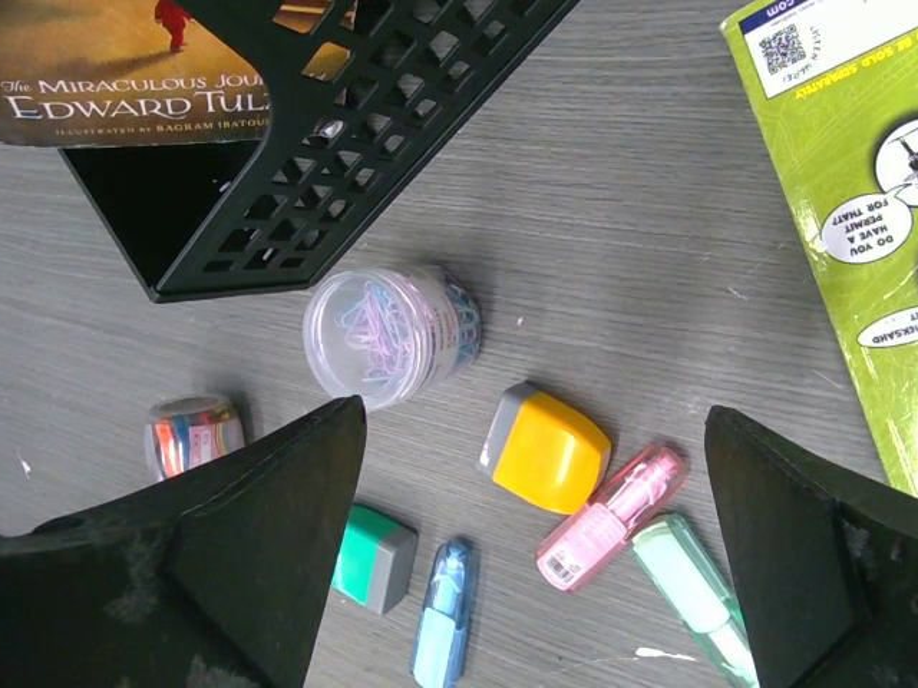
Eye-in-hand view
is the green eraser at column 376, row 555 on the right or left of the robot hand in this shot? Left.
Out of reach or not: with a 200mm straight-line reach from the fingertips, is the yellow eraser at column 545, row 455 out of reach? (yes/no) No.
